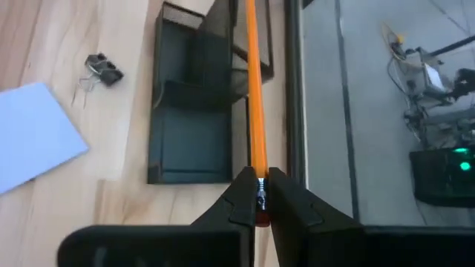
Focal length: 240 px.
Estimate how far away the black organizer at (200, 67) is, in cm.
29.5
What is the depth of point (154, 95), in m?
0.273
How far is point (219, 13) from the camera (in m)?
0.264
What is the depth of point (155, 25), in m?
0.302
